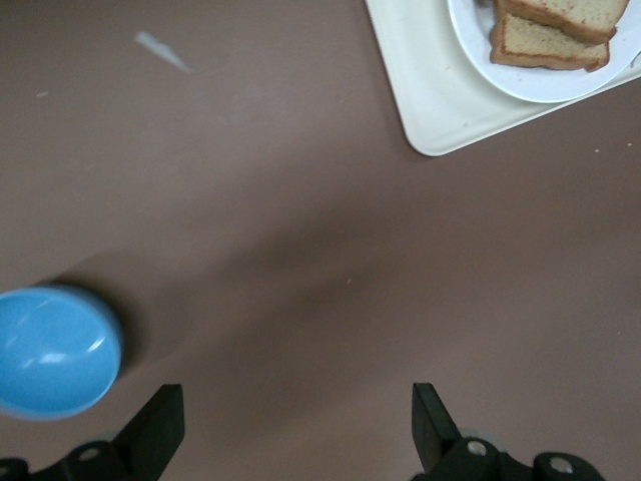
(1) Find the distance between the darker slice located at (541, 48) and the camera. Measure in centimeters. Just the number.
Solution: 37.8
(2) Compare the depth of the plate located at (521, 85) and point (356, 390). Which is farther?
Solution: point (356, 390)
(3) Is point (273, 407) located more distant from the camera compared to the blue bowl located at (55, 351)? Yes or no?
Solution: Yes
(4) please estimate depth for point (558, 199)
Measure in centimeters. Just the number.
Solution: 45.4
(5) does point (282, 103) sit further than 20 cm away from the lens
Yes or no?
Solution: Yes
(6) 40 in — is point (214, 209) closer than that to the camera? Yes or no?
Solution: Yes
